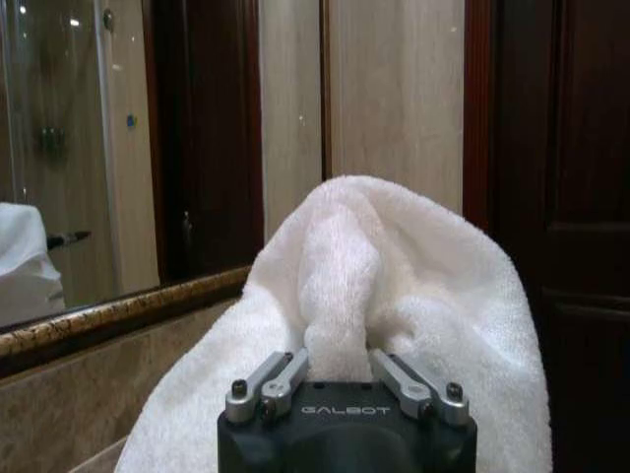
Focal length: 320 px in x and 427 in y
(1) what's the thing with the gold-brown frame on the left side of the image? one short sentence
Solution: It's a mirror.
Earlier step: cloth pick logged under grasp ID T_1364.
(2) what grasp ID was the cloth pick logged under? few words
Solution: Grasp ID T_1364
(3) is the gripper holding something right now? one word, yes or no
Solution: Yes
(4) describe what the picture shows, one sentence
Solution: A Galbot gripper holds up a white towel in a bathroom-like room, with a framed mirror on the left and dark wood paneling on the right.
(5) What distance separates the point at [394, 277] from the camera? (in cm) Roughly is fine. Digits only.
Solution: 20
